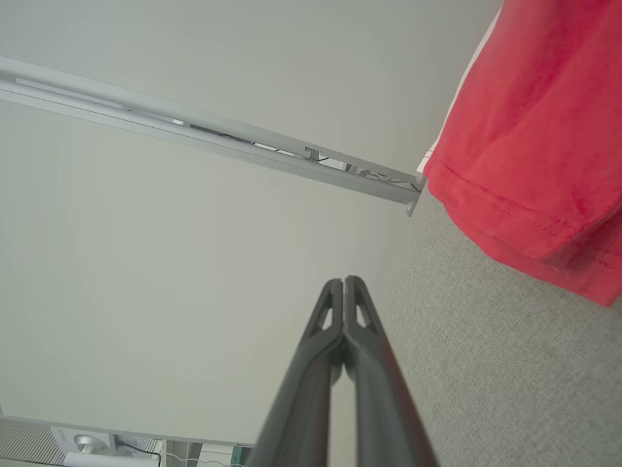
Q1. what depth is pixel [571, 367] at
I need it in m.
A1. Its depth is about 0.147 metres.

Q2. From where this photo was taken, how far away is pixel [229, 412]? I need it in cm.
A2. It's about 99.7 centimetres away.

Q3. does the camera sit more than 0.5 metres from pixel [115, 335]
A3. yes

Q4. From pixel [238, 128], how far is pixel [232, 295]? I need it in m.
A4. It comes to 0.397 metres.

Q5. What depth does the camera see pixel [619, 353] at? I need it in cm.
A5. Roughly 12.6 centimetres.

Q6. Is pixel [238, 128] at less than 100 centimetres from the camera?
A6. yes

